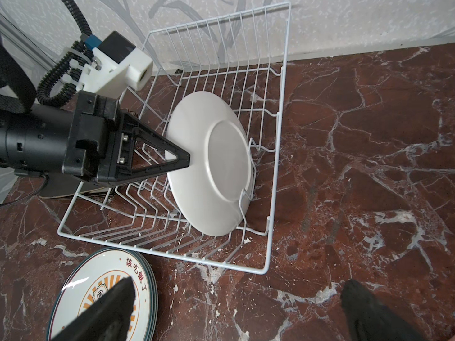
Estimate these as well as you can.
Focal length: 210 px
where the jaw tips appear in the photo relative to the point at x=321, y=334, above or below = above
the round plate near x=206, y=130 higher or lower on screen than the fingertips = higher
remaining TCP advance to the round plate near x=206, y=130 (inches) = 8.6
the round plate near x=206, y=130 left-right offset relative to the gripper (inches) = left 1.4
